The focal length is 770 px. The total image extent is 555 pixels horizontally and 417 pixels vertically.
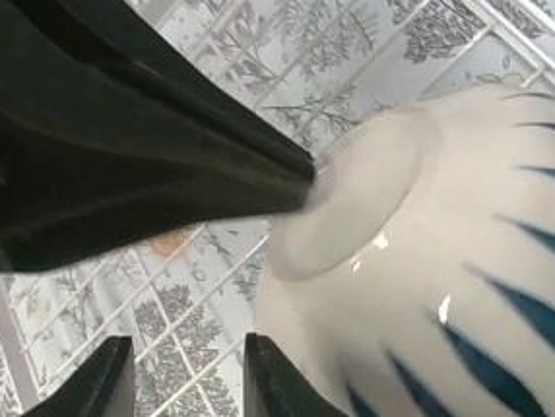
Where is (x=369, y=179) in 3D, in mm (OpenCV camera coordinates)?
(22, -7, 189)

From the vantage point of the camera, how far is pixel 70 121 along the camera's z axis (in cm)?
14.2

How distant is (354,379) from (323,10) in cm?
23.2

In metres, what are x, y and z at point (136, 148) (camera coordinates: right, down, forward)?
(-0.029, -0.012, 0.157)

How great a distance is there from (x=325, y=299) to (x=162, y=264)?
8.62 inches

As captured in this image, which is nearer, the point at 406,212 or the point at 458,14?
the point at 406,212

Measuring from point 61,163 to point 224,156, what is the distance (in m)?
0.037

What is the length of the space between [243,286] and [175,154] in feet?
0.638

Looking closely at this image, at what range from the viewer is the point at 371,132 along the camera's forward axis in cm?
20.1

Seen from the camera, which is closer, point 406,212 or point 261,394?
point 261,394

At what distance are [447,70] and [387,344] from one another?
178mm

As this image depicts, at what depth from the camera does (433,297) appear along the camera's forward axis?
165 mm

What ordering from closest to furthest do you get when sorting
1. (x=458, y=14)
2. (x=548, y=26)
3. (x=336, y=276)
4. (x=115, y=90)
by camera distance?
1. (x=115, y=90)
2. (x=336, y=276)
3. (x=548, y=26)
4. (x=458, y=14)

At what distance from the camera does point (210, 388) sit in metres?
0.350

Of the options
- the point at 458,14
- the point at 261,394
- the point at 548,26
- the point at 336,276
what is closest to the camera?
the point at 261,394

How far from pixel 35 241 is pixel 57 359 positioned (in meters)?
0.255

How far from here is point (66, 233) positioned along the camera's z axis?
188 mm

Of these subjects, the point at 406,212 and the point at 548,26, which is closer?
the point at 406,212

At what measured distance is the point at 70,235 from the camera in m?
0.188

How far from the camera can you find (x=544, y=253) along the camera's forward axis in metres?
0.160

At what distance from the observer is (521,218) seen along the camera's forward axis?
16.4 centimetres

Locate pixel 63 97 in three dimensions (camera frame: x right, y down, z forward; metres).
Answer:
(-0.040, -0.021, 0.142)

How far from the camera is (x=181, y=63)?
0.569ft
